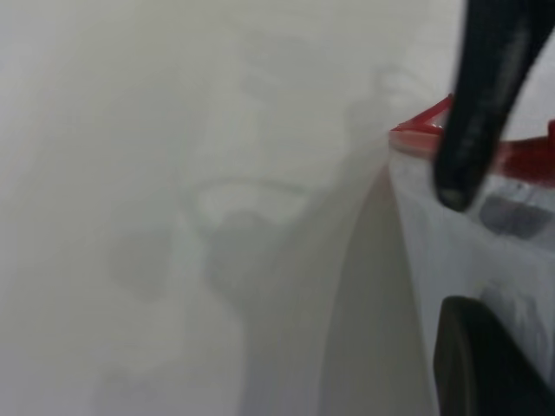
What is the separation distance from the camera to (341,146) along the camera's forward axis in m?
0.316

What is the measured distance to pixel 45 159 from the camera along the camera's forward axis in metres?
0.272

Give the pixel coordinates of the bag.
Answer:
(416, 225)

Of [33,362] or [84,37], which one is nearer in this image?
[33,362]

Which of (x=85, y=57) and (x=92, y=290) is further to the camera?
(x=85, y=57)

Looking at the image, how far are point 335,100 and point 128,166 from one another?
138 mm

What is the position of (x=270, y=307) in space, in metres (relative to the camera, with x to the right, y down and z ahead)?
(-0.006, 0.043, 0.246)

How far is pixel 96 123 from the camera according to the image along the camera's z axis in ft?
0.964

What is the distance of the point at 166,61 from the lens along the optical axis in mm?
335

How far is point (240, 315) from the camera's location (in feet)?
0.789

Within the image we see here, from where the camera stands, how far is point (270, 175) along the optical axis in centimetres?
29.4

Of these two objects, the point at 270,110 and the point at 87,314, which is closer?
the point at 87,314

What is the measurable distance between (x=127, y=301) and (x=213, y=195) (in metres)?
0.073

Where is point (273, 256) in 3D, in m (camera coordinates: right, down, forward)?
(-0.005, 0.021, 0.262)

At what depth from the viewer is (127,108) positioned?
30.5 cm

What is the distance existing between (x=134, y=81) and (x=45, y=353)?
0.564 feet

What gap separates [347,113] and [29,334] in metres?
0.216

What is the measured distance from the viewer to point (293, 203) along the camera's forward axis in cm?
28.5
